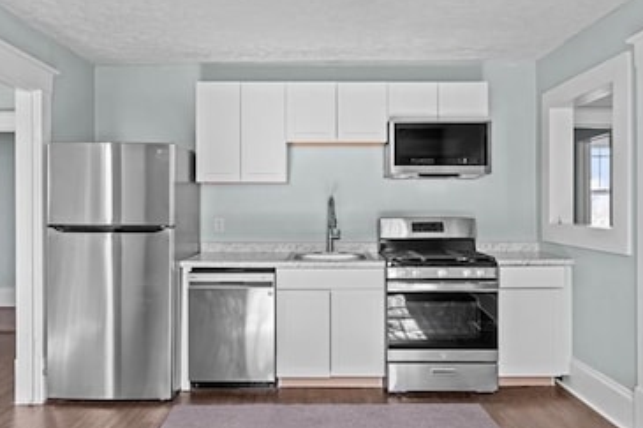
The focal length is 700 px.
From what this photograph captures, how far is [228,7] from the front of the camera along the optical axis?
3872mm

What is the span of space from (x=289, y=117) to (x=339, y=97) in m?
0.38

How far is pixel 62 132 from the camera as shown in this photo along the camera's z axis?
4716 millimetres

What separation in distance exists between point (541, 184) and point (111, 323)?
3.19m

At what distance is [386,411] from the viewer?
161 inches

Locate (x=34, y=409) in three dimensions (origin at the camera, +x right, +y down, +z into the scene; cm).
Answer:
(-175, 119, 417)

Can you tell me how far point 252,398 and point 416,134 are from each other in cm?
213

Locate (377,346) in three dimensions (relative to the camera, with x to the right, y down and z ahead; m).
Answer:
(0.37, 0.88, 4.59)

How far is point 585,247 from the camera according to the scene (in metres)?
4.36

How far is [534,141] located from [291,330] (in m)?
2.35

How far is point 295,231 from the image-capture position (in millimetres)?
5310

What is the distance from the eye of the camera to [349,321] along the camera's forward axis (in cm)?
462

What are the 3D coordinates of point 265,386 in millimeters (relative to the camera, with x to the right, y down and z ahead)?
(-380, 1165, 4644)

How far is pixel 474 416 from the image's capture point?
3.98 metres

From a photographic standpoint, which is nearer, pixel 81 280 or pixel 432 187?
pixel 81 280

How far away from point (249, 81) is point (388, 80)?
1037 millimetres

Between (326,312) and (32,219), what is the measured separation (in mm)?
1956

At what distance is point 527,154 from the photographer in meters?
5.35

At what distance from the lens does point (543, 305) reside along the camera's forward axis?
465 cm
